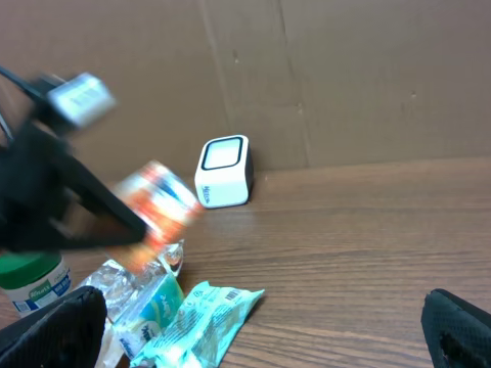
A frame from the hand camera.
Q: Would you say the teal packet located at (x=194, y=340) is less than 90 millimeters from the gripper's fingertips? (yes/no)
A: no
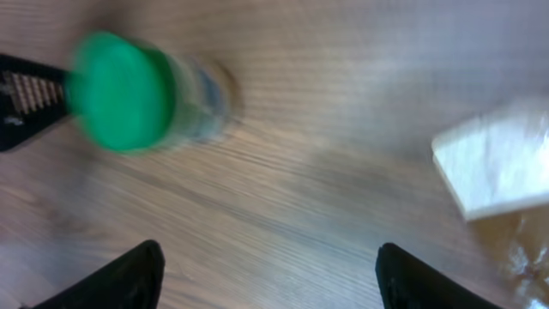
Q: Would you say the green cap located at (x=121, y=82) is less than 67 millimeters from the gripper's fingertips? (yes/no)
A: no
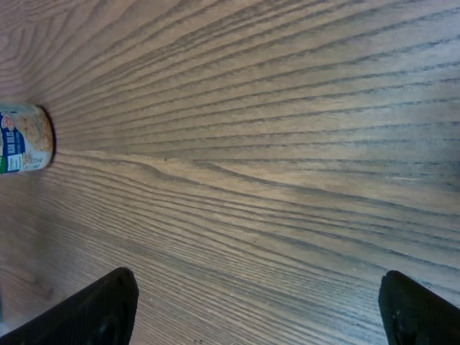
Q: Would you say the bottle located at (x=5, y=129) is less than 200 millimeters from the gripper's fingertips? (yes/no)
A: no
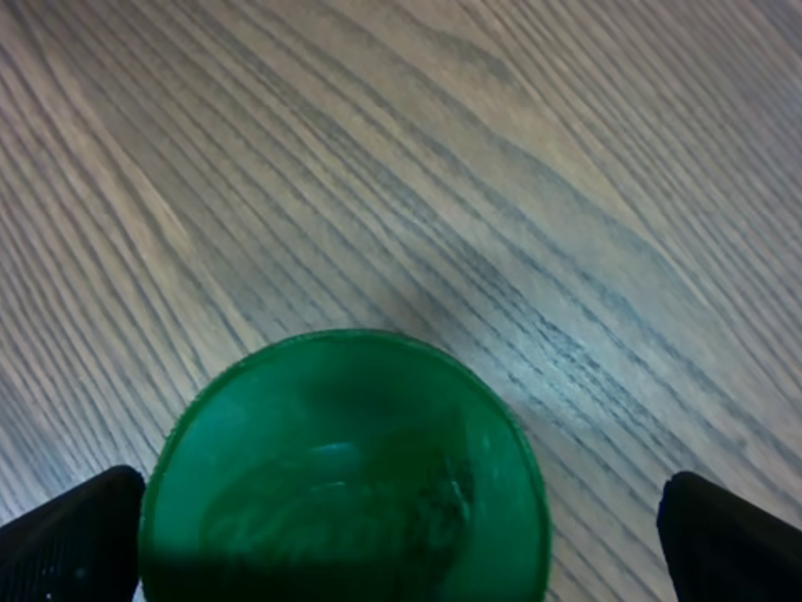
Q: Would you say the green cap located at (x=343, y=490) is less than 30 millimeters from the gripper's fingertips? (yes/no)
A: yes
